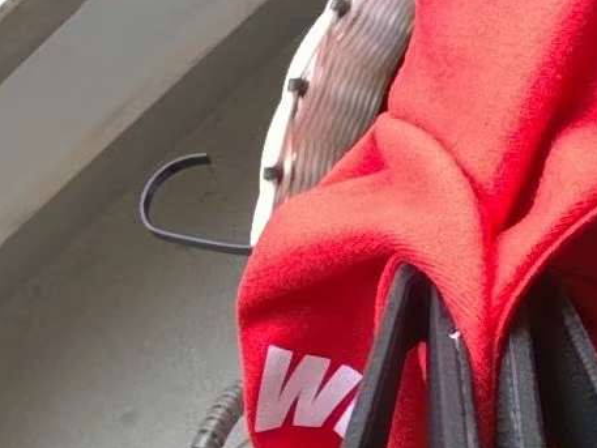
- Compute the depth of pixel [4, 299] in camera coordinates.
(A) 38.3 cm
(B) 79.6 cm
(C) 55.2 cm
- (B) 79.6 cm
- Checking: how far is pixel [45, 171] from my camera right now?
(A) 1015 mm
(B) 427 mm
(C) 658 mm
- (C) 658 mm
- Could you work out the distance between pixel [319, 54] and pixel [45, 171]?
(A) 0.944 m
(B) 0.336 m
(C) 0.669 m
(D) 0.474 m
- (B) 0.336 m
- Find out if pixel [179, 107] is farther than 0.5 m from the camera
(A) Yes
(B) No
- (A) Yes
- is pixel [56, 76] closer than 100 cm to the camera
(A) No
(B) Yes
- (B) Yes
